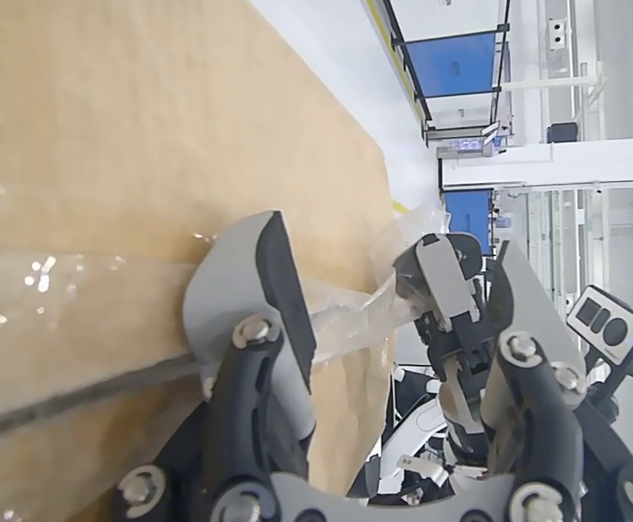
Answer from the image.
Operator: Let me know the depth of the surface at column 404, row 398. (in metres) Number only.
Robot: 2.2
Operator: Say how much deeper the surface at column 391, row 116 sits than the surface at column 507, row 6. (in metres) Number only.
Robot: 0.9
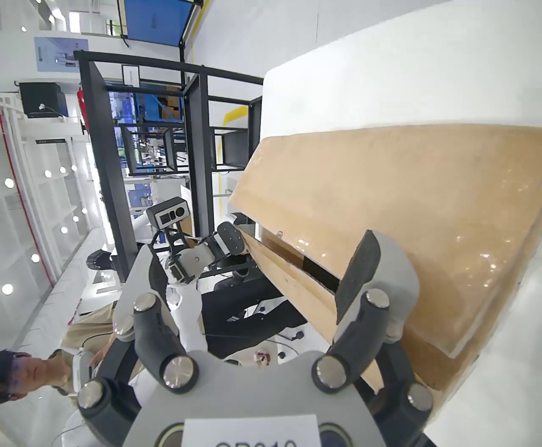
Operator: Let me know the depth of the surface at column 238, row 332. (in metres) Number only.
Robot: 0.9
